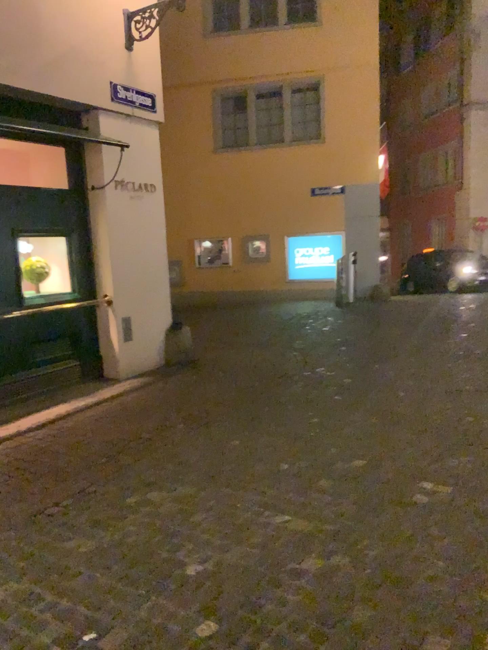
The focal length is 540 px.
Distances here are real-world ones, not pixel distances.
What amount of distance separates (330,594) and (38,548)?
5.11ft

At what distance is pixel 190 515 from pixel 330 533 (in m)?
0.80

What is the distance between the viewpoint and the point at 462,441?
12.7ft

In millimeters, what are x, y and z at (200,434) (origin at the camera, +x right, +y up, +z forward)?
(-344, -949, 4430)

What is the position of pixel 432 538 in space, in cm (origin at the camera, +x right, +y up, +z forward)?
(94, -110, 270)

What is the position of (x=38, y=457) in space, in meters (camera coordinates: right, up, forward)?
(-1.56, -1.06, 4.14)

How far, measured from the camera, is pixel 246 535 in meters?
2.82

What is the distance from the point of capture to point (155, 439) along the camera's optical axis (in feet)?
14.3

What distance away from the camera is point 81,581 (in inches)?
100

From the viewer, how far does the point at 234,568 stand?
255 cm

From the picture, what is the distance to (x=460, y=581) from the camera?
2.37 m

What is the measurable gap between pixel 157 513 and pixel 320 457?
1229mm

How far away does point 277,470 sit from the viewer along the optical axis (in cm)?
363

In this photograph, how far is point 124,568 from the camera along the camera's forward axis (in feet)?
8.56

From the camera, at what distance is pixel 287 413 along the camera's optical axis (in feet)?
15.7
